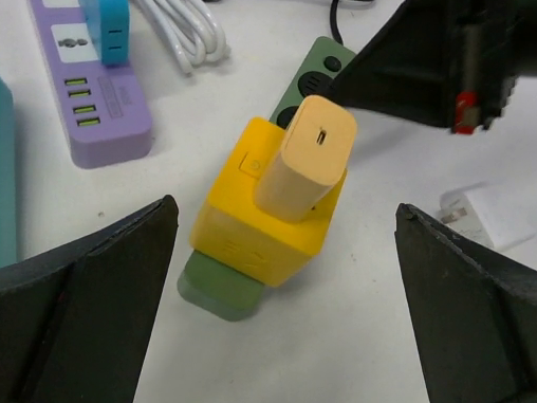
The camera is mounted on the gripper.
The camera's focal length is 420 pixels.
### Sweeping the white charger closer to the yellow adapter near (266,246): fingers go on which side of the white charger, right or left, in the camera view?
right

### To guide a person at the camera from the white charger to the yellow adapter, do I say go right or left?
left

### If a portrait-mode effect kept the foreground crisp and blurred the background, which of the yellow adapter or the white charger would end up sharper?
the yellow adapter

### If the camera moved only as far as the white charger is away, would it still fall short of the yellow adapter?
no

